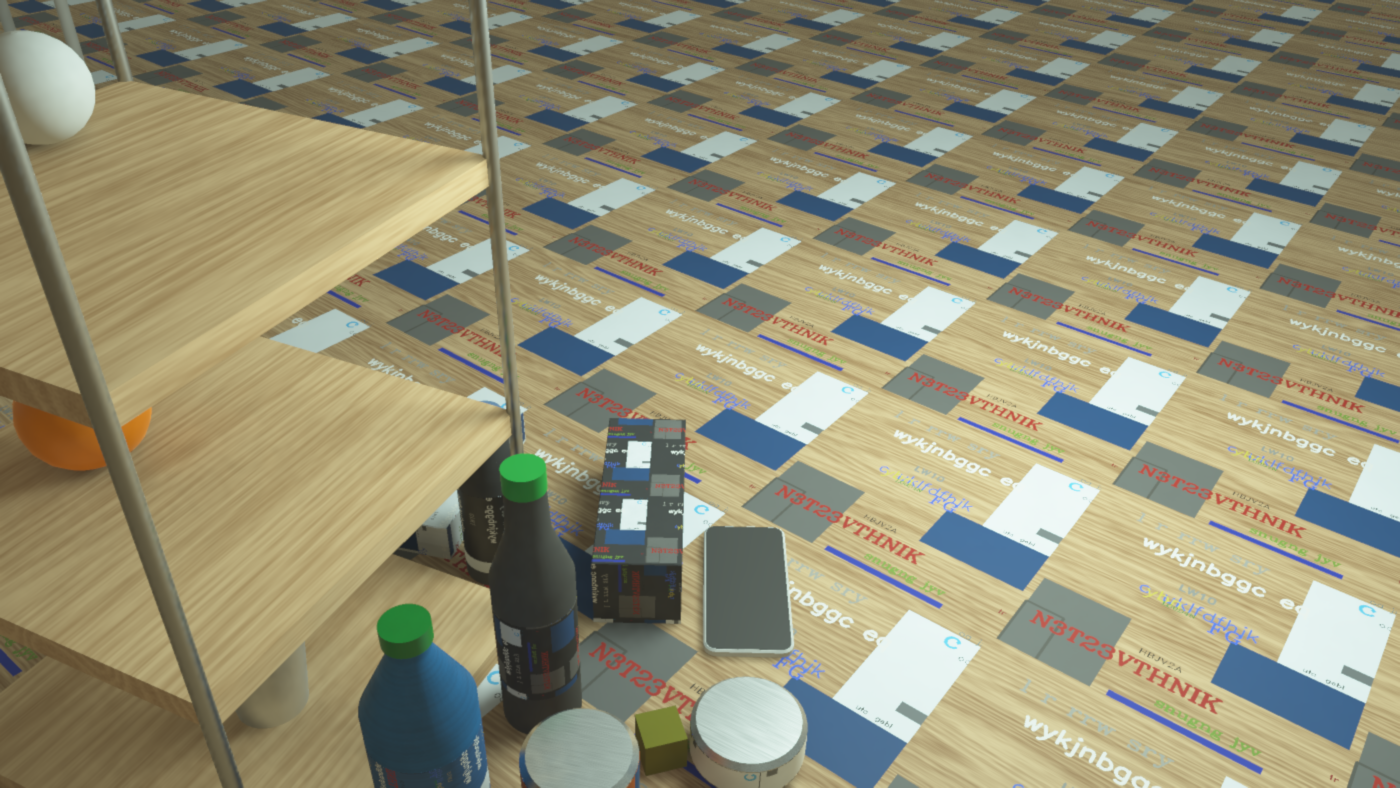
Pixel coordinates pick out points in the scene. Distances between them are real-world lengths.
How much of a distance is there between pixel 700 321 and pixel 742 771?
0.66 meters

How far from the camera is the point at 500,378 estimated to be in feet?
3.95

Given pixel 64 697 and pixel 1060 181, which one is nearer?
pixel 64 697

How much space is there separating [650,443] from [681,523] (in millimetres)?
114

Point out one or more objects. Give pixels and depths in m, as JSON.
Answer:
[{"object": "box", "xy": [640, 523], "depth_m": 0.908}]

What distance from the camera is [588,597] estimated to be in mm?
930

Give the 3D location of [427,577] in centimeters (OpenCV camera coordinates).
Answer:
(-23.1, 15.5, 91.9)

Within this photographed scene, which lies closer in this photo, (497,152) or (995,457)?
(497,152)

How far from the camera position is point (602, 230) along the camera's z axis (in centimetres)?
151.5

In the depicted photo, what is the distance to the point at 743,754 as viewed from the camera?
2.492 ft

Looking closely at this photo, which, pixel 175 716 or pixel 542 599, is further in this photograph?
pixel 175 716

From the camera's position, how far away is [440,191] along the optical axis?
2.091 feet

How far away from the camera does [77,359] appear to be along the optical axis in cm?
43.5

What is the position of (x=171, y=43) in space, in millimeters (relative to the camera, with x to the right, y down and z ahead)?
(-1049, -696, 2156)

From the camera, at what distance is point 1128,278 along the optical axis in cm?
143.6

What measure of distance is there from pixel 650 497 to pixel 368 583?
247 millimetres

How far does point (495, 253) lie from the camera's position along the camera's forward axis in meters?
0.71

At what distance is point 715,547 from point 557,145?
3.256ft
